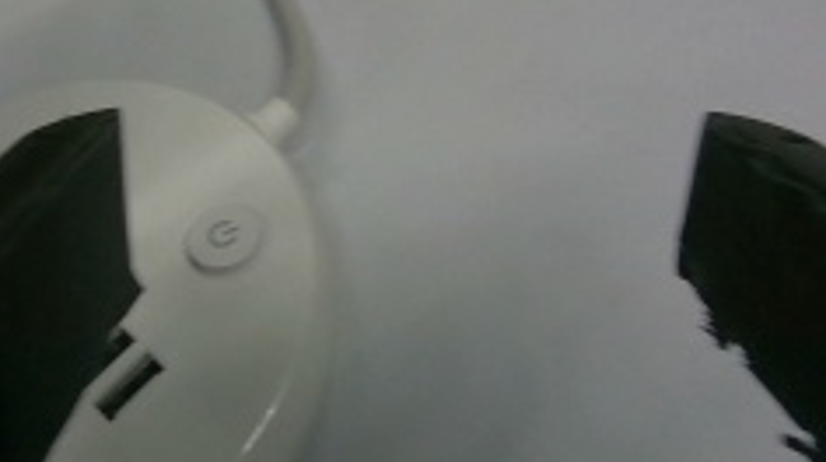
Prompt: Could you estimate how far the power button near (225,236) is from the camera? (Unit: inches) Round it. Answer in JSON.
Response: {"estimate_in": 6}

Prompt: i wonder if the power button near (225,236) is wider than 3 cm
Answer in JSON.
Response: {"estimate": false}

